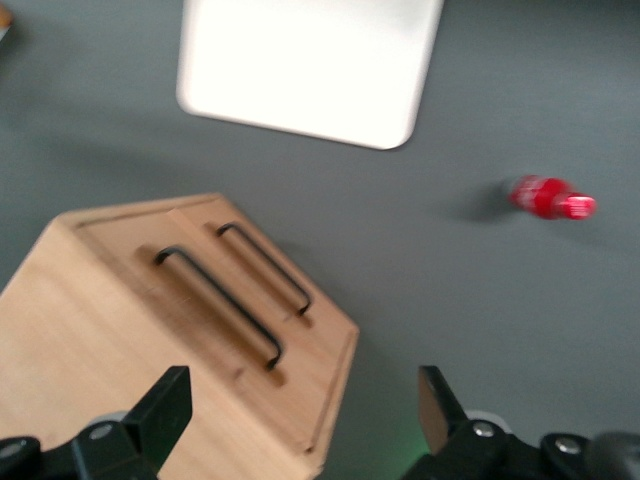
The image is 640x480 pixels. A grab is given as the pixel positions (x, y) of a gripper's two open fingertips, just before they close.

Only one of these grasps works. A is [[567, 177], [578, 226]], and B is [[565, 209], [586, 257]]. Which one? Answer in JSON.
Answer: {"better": "A", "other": "finger_hits_object"}

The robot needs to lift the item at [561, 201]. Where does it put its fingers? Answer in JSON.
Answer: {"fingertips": [[547, 227], [577, 178]]}

